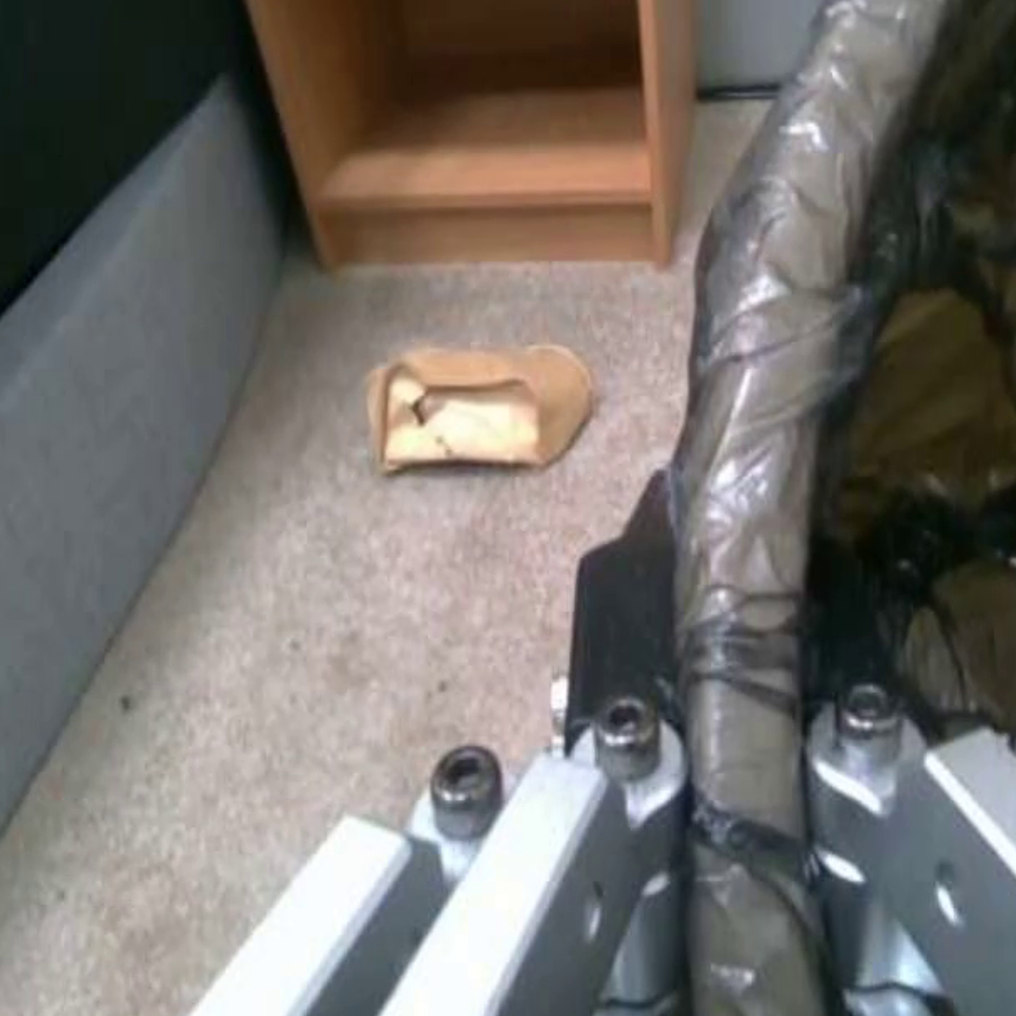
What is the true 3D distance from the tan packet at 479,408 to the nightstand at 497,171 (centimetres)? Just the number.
30.2
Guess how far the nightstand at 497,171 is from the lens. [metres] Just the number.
0.944
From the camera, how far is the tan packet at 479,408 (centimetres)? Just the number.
73.7
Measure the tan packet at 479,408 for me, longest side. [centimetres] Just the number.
20.2
